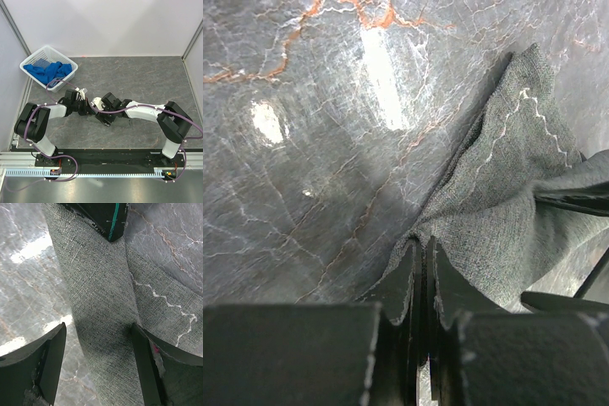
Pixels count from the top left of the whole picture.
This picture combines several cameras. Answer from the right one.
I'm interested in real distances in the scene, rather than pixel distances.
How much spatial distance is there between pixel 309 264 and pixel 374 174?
0.045m

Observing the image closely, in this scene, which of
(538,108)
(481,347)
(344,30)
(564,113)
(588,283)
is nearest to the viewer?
(481,347)

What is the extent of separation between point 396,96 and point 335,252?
0.228 feet

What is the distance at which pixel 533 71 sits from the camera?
0.603ft

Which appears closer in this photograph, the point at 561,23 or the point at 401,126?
the point at 401,126

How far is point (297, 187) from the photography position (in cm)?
12.1

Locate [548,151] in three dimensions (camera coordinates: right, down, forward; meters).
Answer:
(0.099, -0.036, 0.225)

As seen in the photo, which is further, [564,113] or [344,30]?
[564,113]

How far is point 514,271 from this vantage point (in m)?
0.176

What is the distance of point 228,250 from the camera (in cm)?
11.1

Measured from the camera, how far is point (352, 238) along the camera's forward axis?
0.142 meters

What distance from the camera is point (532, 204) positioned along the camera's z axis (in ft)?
0.617

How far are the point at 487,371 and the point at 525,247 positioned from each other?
163 millimetres

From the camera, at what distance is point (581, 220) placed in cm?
20.8

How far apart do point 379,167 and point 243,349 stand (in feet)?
0.371

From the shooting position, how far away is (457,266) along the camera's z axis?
0.158m

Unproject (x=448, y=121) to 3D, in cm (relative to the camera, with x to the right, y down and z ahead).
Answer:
(2.1, -4.0, 16.2)
